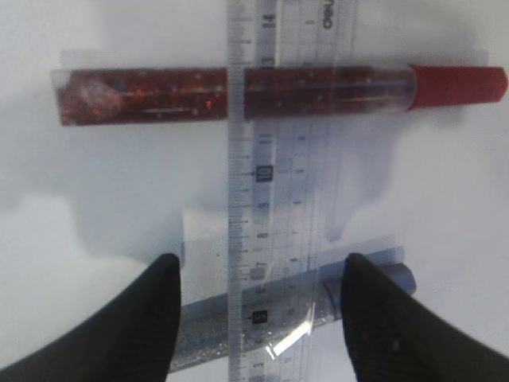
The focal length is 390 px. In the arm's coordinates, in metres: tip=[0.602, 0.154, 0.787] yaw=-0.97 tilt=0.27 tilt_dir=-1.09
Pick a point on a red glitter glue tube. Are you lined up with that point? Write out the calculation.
Red glitter glue tube: pixel (94, 95)
Going straight down, the gripper lands at: (249, 253)
Error right in the picture: about -0.041 m
Error up in the picture: about 0.056 m
Picture right, in the arm's axes = (cos(yaw), sin(yaw)) = (cos(-0.97), sin(-0.97)) = (0.565, -0.825)
Picture up, in the arm's axes = (-sin(yaw), cos(yaw)) = (0.825, 0.565)
Move = error right * picture right + error up * picture up = -0.041 * (0.565, -0.825) + 0.056 * (0.825, 0.565) = (0.023, 0.065) m
New position = tip + move = (0.602, 0.154) + (0.023, 0.065) = (0.625, 0.219) m
Distance to move = sqrt(0.023^2 + 0.065^2) = 0.069 m
Lined up (within 0.02 m)? 0.069 >= 0.02, so no
